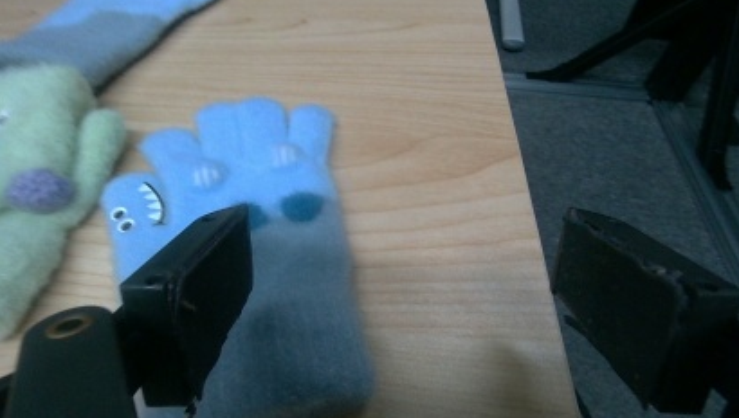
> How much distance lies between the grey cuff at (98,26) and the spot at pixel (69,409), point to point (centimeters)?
21.9 cm
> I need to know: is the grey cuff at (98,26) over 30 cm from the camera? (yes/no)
No
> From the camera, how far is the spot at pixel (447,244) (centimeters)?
13.4 cm
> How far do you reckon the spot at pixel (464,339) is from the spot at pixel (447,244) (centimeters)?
3.3 cm
